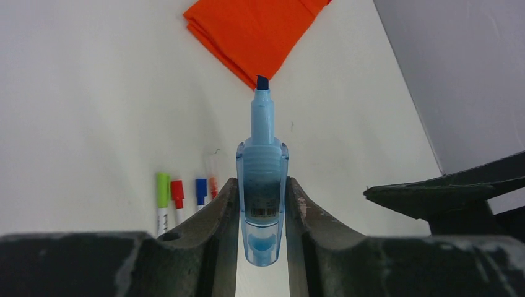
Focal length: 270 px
Width of the blue highlighter please. Answer in a sentence.
=> It measures about 0.025 m.
distance camera the blue cap seen at (201, 189)
Tell me briefly.
=> Roughly 0.334 m.
